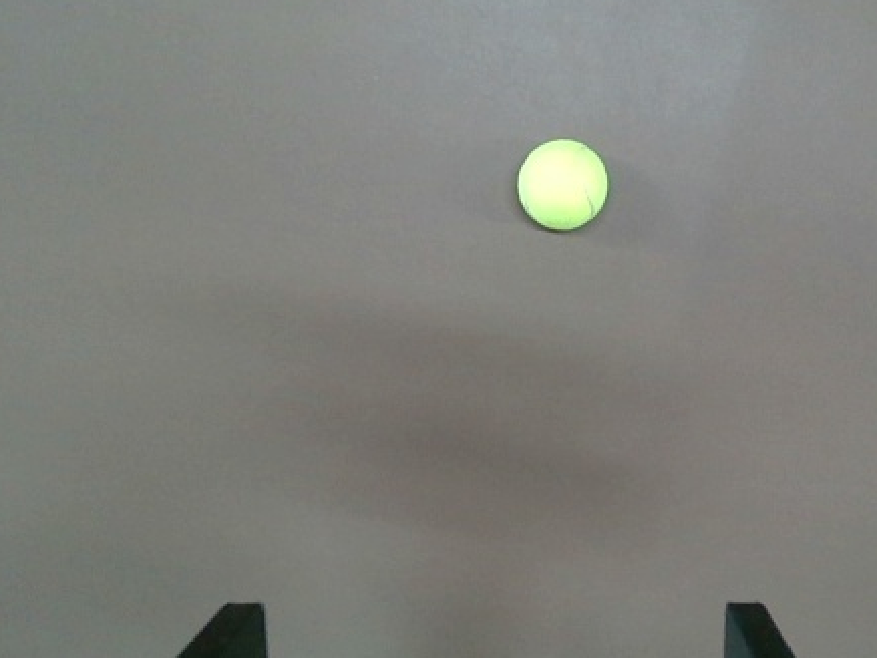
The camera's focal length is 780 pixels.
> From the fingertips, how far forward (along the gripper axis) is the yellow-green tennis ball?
roughly 0.405 meters
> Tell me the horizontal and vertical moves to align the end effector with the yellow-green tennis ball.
0.022 meters right; 0.122 meters up
